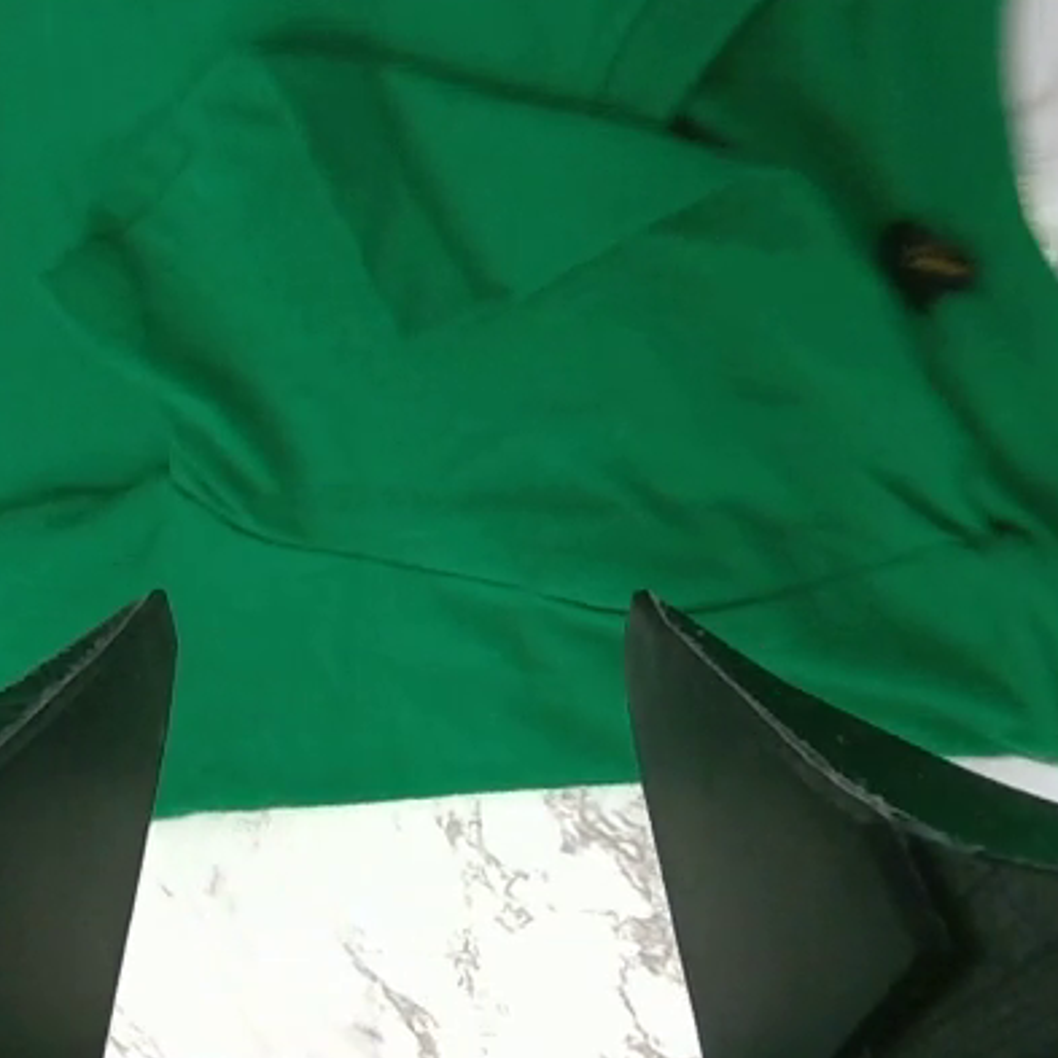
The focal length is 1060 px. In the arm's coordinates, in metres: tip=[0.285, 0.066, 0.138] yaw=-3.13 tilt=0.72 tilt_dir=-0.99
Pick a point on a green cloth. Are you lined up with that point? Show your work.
Green cloth: at (76, 222)
Where the gripper would land if it went straight down: (606, 446)
Gap right in the image ≈ -0.154 m
Gap up in the image ≈ 0.051 m
Image right, in the arm's axes = (cos(yaw), sin(yaw)) = (cos(-3.13), sin(-3.13)) = (-1.000, -0.012)
Image up, in the arm's axes = (-sin(yaw), cos(yaw)) = (0.012, -1.000)
Move = gap right × image right + gap up × image up = -0.154 × (-1.000, -0.012) + 0.051 × (0.012, -1.000) = (0.155, -0.049) m
Target = tip + move = (0.285, 0.066) + (0.155, -0.049) = (0.440, 0.017) m
Length of the move = √(0.155² + (-0.049)²) = 0.163 m
Lined up (within 0.02 m)? 0.163 ≥ 0.02, so no
